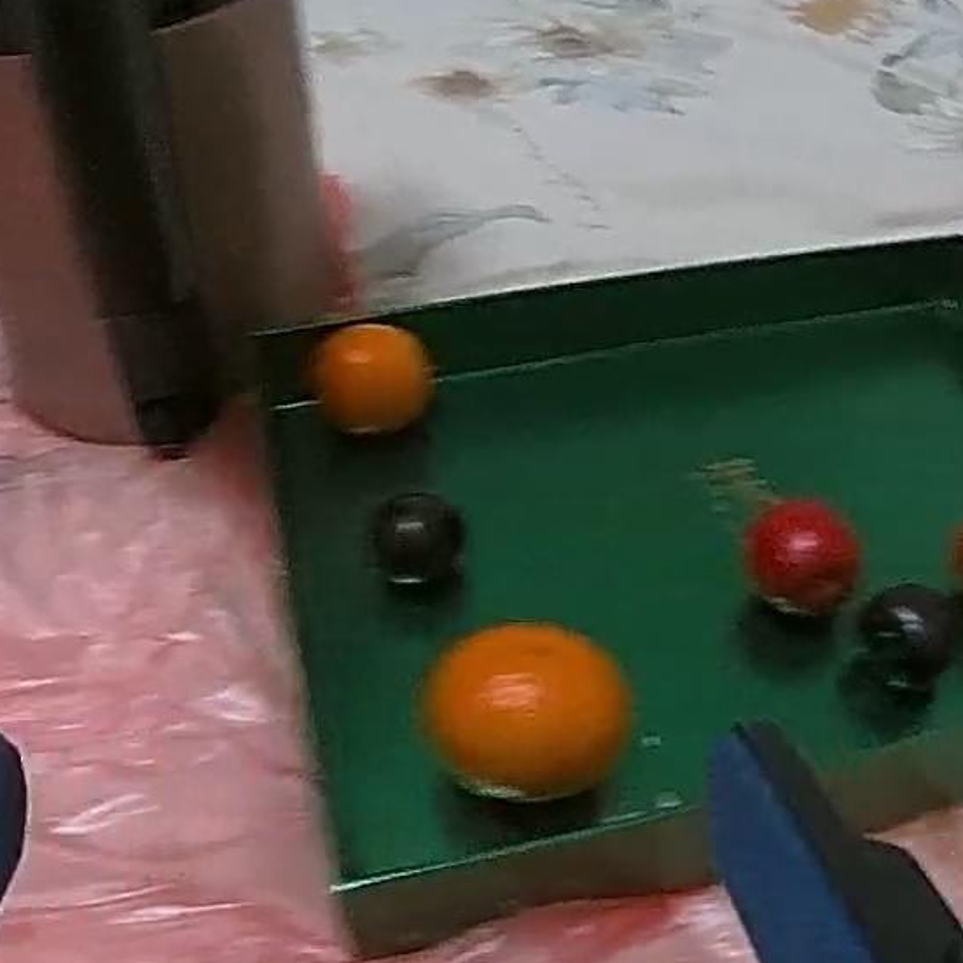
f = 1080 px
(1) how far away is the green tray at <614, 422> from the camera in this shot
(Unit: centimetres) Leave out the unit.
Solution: 36.3
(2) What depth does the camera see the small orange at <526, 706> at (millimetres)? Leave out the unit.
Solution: 230
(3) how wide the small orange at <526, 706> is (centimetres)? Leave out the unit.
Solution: 4.8
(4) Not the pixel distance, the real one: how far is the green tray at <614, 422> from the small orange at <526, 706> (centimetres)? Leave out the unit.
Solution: 15.7
